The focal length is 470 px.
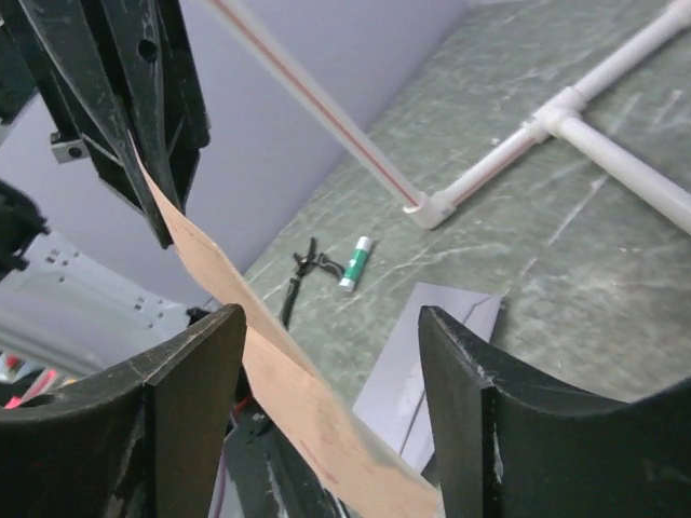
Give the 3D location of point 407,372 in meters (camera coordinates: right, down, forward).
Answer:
(0.067, 0.123, 0.507)

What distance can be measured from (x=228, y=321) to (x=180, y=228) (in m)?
0.074

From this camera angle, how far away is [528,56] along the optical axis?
2.233 feet

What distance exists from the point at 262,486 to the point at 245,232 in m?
0.488

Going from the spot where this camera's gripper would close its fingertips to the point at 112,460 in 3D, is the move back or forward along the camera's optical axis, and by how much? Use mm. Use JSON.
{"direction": "back", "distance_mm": 83}

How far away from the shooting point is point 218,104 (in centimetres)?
80.0

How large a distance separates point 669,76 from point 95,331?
37.41 inches

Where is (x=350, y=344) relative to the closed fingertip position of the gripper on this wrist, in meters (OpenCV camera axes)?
(0.010, 0.091, 0.447)

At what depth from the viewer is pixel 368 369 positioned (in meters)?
0.551

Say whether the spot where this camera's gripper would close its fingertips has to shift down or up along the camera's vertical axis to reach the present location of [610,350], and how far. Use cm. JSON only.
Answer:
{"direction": "down", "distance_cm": 5.7}

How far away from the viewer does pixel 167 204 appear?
18.9 centimetres

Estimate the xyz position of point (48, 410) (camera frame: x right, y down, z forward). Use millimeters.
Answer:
(-43, 22, 67)

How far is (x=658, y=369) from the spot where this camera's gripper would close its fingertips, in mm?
321

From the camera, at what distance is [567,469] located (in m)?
0.052

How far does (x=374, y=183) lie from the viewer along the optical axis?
775 mm

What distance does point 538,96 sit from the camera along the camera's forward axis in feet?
2.028

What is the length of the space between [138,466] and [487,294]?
45.7 centimetres

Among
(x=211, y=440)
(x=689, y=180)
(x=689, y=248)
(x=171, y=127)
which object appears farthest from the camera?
(x=689, y=180)

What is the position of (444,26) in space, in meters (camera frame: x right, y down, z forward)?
(0.194, -0.457, 0.912)

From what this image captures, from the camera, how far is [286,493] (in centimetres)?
52.6

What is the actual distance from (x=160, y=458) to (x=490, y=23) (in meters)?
0.902

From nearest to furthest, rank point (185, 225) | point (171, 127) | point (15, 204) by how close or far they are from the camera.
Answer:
point (185, 225) → point (171, 127) → point (15, 204)

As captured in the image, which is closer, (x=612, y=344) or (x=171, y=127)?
(x=171, y=127)

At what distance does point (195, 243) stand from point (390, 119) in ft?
2.404

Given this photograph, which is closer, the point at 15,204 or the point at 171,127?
the point at 171,127

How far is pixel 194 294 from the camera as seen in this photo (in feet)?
3.026

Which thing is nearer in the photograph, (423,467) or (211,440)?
(211,440)
